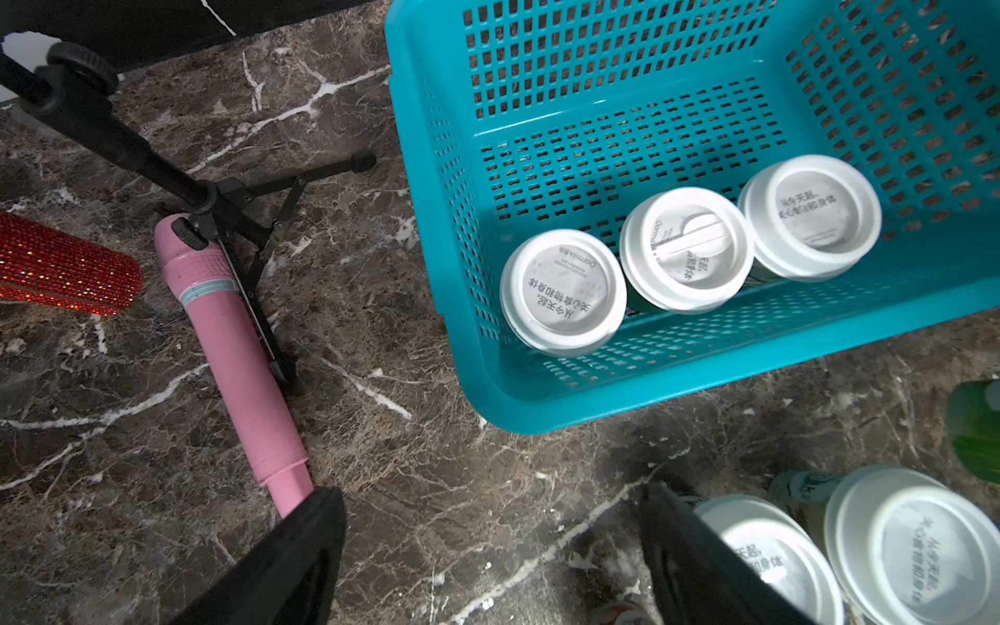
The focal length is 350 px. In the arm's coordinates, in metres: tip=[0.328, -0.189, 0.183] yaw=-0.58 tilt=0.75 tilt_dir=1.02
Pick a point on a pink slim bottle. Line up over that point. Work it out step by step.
Pink slim bottle: pixel (238, 347)
Going straight down, the gripper lands at: (498, 444)
Offset right in the picture ≈ -0.183 m
Offset up in the picture ≈ 0.063 m
Picture right, in the arm's axes = (cos(yaw), sin(yaw)) = (cos(-0.58), sin(-0.58)) = (0.836, -0.548)
Picture up, in the arm's axes = (-sin(yaw), cos(yaw)) = (0.548, 0.836)
Move = offset right × picture right + offset up × picture up = -0.183 × (0.836, -0.548) + 0.063 × (0.548, 0.836) = (-0.118, 0.153) m
Goal = tip + move = (0.328, -0.189) + (-0.118, 0.153) = (0.210, -0.036) m
Length of the move = √((-0.118)² + 0.153²) = 0.193 m
Lined up before moving (within 0.02 m)? 0.193 ≥ 0.02, so no
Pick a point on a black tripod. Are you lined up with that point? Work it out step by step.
Black tripod: pixel (227, 200)
Going straight down, the gripper lands at: (498, 444)
Offset right in the picture ≈ -0.175 m
Offset up in the picture ≈ 0.146 m
Picture right, in the arm's axes = (cos(yaw), sin(yaw)) = (cos(-0.58), sin(-0.58)) = (0.836, -0.548)
Picture up, in the arm's axes = (-sin(yaw), cos(yaw)) = (0.548, 0.836)
Move = offset right × picture right + offset up × picture up = -0.175 × (0.836, -0.548) + 0.146 × (0.548, 0.836) = (-0.066, 0.218) m
Goal = tip + move = (0.328, -0.189) + (-0.066, 0.218) = (0.262, 0.029) m
Length of the move = √((-0.066)² + 0.218²) = 0.228 m
Lined up (within 0.02 m)? 0.228 ≥ 0.02, so no
